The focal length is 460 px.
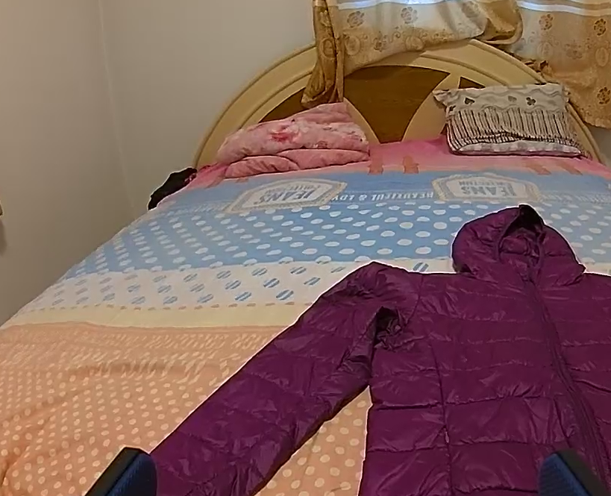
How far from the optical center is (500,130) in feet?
5.539

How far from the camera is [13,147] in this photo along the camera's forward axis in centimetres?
167.5

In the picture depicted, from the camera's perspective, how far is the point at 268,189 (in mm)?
1489

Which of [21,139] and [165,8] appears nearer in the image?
[21,139]

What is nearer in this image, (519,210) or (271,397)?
(271,397)

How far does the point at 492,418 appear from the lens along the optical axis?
1.343ft

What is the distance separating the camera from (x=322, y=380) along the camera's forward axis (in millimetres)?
523

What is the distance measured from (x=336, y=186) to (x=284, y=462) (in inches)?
41.16

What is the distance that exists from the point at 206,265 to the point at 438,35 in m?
1.493

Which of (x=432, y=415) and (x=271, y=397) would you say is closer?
(x=432, y=415)

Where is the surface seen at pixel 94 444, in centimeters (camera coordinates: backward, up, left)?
(-48.0, -22.5, 26.1)

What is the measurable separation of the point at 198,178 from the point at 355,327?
1497 millimetres

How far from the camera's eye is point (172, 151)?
2.368m

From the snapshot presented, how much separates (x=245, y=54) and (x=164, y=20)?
19.82 inches

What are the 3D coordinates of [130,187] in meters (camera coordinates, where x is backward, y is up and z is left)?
(-2.504, 0.367, 0.995)

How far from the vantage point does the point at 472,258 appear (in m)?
0.755

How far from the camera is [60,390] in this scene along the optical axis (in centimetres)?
58.7
